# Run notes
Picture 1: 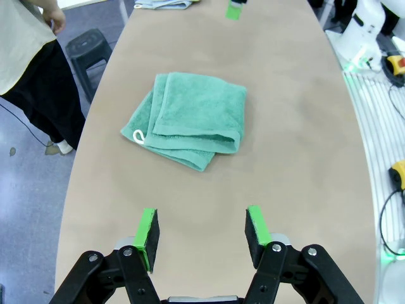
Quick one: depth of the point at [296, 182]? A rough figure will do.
Approximately 38cm.
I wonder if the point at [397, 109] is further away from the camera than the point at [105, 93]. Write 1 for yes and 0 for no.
1
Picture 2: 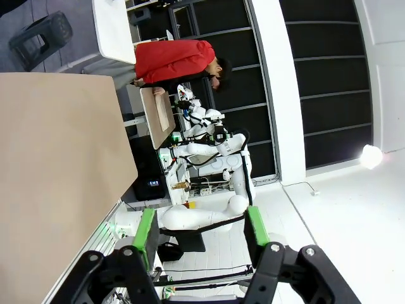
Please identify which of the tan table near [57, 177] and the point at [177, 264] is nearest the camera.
The tan table near [57, 177] is nearer the lens.
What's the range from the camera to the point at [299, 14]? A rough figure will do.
389cm or so.
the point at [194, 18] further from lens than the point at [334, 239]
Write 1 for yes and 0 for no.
1
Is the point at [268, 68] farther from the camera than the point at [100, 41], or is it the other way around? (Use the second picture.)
The point at [268, 68], I'd say.
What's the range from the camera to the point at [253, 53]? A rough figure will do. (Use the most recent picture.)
436cm from the camera.
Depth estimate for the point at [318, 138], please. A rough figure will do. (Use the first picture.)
Maybe 42cm.
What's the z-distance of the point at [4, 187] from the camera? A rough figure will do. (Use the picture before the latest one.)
It's 128cm away.
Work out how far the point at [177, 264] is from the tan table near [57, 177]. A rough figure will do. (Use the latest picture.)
302cm or so.
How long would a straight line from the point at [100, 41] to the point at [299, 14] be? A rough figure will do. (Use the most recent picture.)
I get 455cm.
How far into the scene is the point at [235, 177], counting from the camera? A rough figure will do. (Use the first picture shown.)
39cm or so.
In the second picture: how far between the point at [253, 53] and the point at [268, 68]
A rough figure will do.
Somewhere around 50cm.
